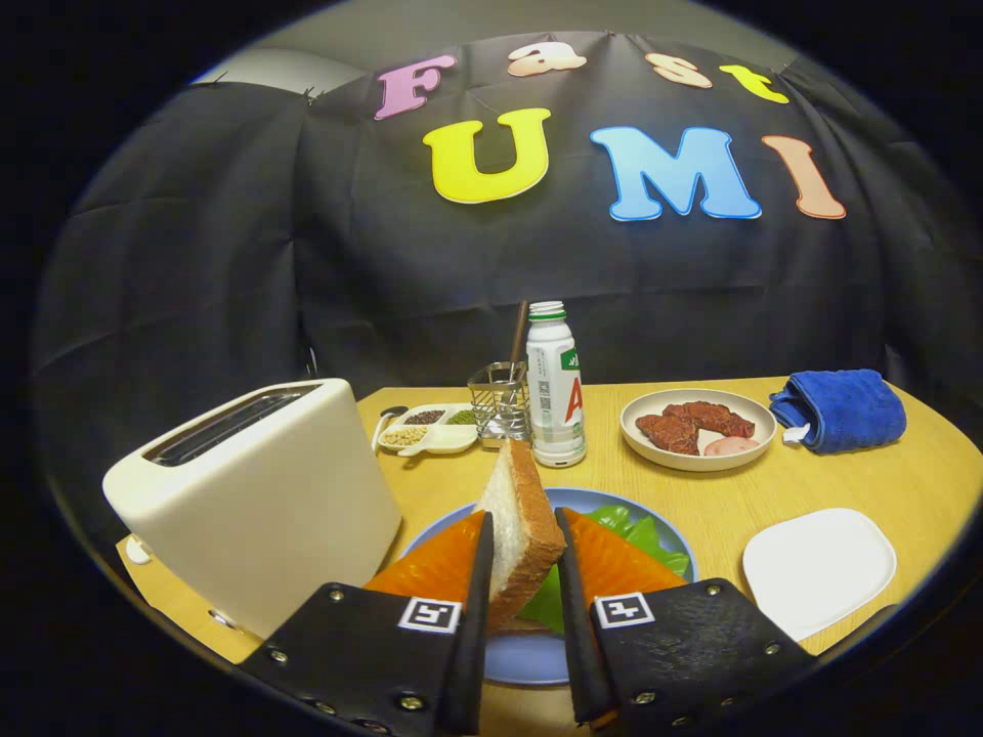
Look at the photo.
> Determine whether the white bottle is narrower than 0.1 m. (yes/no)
yes
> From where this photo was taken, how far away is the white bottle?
The camera is 0.368 m from the white bottle.
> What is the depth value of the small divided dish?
Close to 0.515 m.
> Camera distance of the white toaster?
The depth is 0.136 m.
